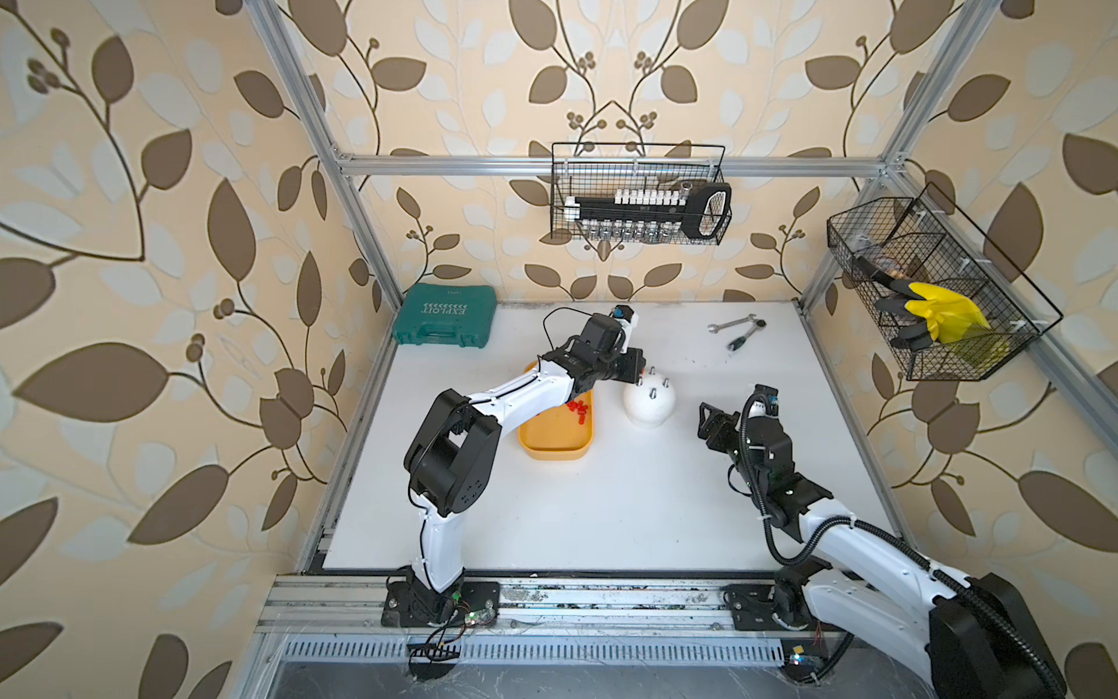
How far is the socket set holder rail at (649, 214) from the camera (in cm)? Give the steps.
Actual size ≈ 10.8 cm
Edge pixels: (647, 189), (651, 240)
Size in pixels = √((651 − 647)² + (240 − 189)²) = 51 px
Focal length ≈ 430 px
Distance = focal length × actual size ÷ size in pixels = 430 × 10.8 ÷ 51 = 91.1 cm
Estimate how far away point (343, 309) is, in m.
0.98
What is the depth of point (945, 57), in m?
0.77
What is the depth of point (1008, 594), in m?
0.42
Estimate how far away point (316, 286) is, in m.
0.92
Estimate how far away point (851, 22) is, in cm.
75.4
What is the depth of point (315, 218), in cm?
90.9
